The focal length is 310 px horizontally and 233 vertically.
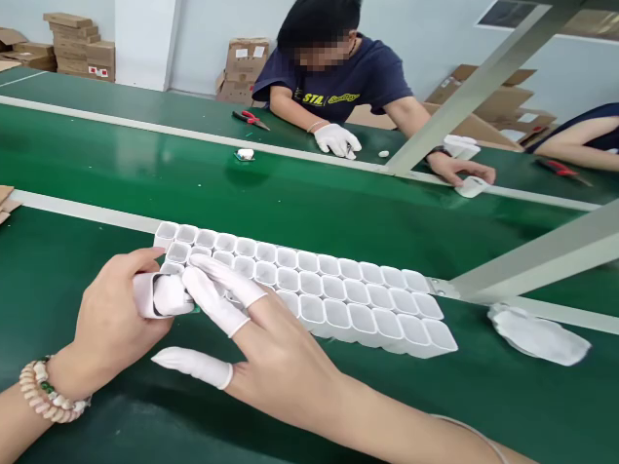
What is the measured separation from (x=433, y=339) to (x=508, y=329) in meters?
0.15

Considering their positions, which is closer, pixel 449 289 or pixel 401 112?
pixel 449 289

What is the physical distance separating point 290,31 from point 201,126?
407 millimetres

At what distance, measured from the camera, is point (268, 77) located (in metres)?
1.01

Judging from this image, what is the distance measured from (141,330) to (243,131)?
31.71 inches

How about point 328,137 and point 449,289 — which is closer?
point 449,289

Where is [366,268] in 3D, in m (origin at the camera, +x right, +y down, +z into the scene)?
(0.066, 0.064, 0.490)

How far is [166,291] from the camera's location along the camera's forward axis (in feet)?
0.65

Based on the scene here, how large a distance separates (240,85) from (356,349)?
286.1 cm

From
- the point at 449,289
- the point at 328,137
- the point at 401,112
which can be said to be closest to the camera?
the point at 449,289

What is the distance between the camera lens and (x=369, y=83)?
1069mm

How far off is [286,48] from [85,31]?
8.892ft

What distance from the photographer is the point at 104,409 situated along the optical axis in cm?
24.8

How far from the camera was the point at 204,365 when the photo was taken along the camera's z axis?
0.635ft

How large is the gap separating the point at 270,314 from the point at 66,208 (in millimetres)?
393

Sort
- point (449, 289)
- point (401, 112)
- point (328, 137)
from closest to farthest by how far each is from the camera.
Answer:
point (449, 289), point (328, 137), point (401, 112)

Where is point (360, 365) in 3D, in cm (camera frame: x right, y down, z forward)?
(4.6, 19.3, 40.4)

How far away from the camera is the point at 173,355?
0.19m

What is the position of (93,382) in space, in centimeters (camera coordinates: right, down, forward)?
(-14.7, 14.8, 19.0)

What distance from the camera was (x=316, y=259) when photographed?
465 millimetres

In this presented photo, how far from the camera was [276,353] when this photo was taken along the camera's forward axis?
0.626ft

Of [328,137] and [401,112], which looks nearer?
[328,137]

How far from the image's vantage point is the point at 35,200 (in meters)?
0.37
